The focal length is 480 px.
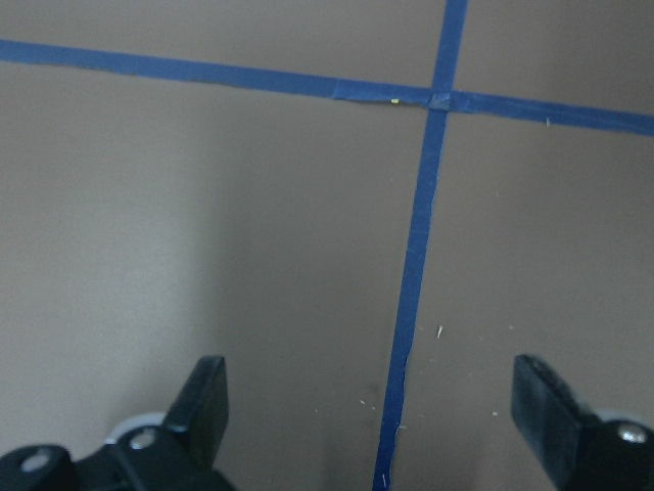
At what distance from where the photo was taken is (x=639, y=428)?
3.76 inches

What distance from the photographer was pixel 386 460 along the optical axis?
0.814 feet

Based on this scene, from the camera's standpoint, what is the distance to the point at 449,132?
22.8 cm

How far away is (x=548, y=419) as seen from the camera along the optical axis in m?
0.118

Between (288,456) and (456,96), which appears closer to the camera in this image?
(456,96)

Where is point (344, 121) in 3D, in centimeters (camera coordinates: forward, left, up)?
(22.7, -0.5, 5.8)

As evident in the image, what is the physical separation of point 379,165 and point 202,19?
106 millimetres

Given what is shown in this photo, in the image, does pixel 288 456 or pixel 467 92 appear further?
pixel 288 456

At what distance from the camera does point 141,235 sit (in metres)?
0.234

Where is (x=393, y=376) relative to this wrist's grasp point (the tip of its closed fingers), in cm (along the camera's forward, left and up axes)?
(8.3, -1.8, -2.9)

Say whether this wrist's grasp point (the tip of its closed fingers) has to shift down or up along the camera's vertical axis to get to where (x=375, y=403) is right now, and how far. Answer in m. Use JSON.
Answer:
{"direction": "down", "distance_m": 0.043}

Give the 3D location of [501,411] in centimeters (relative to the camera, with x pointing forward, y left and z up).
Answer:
(24.4, -8.5, -8.6)

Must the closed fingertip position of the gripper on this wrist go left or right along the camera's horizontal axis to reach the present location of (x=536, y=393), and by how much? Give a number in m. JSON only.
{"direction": "right", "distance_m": 0.041}

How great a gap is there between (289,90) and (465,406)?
180 millimetres

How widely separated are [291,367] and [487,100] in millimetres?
161

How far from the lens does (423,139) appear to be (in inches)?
8.98

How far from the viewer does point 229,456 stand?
24.8 cm

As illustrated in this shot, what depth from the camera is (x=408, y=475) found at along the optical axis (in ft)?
0.817

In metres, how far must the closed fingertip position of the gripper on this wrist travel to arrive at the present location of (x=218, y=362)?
0.050

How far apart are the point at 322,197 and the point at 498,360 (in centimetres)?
12.0

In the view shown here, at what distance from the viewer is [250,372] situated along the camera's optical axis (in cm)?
24.2

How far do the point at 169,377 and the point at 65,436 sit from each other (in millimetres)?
64

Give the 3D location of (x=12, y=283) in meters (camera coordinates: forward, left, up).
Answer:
(0.237, 0.161, -0.020)

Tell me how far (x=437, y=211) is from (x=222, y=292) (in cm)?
11.3
